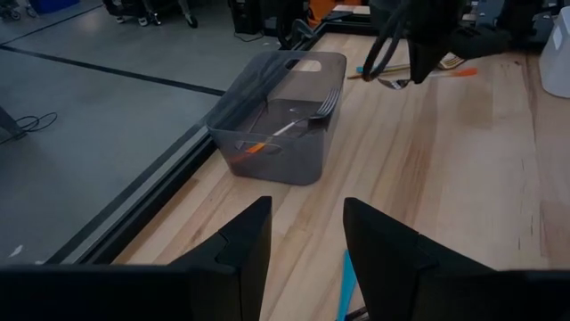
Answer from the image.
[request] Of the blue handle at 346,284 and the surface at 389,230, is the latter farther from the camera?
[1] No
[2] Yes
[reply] 1
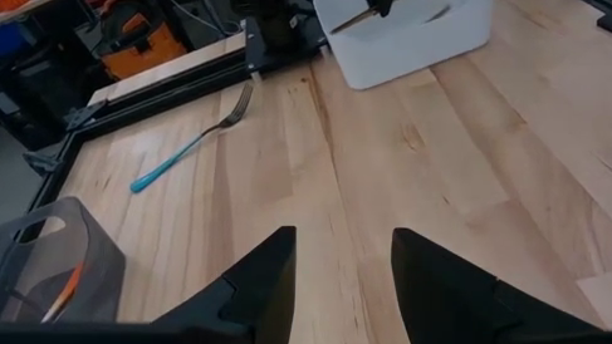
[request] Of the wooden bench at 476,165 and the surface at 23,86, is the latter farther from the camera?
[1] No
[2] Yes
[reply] 2
